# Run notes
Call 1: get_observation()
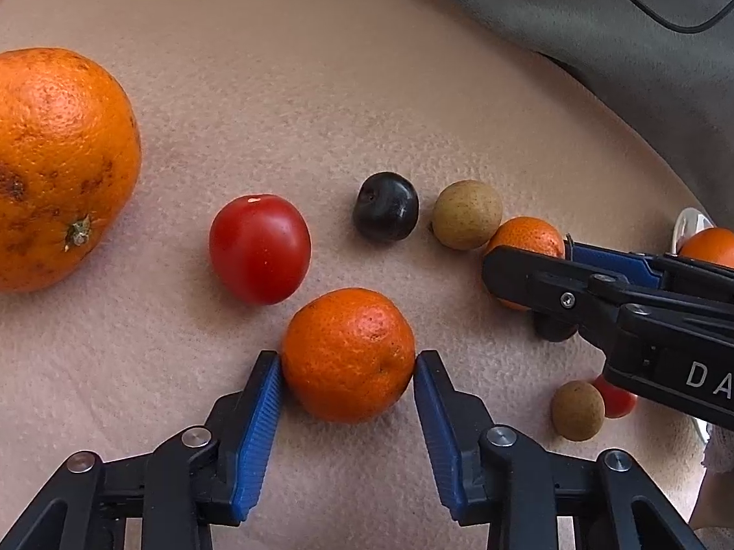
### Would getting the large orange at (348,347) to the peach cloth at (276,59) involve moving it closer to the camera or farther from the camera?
farther

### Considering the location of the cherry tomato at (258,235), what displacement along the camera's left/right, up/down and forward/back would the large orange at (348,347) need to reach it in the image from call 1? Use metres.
0.025 m left, 0.030 m up and 0.004 m forward

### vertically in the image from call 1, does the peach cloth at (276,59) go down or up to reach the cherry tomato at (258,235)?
down

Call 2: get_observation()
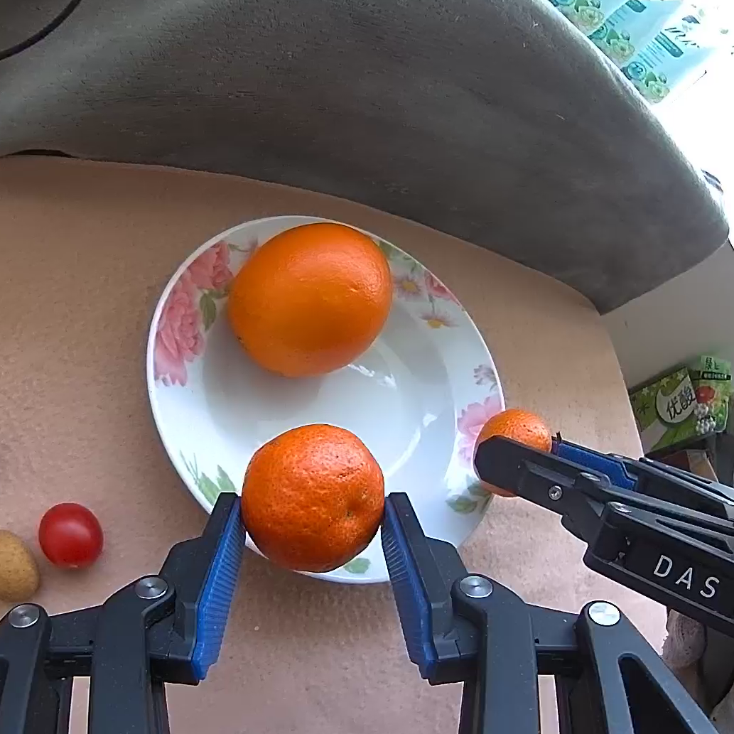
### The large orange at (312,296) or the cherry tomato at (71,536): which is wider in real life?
the large orange

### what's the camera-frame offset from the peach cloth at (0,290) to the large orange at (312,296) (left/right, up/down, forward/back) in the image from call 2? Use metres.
0.149 m right, 0.012 m down and 0.002 m back

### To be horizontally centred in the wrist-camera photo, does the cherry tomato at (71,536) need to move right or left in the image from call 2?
right

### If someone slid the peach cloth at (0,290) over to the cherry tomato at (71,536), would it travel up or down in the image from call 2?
down

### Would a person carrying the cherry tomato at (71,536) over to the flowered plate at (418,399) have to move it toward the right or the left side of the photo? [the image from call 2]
right

